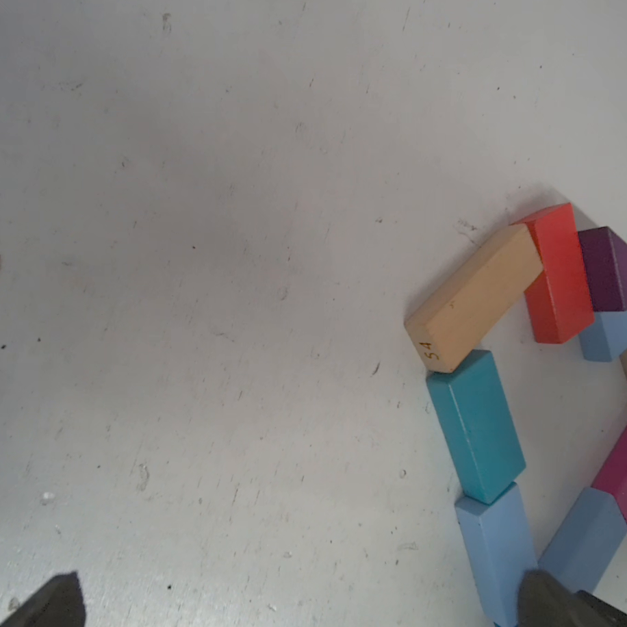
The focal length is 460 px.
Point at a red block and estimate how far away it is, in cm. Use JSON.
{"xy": [558, 300], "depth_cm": 23.2}
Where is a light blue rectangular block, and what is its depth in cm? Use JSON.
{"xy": [613, 331], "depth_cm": 25.2}
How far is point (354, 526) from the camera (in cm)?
19.6
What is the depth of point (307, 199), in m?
0.185
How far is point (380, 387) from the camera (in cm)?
20.1
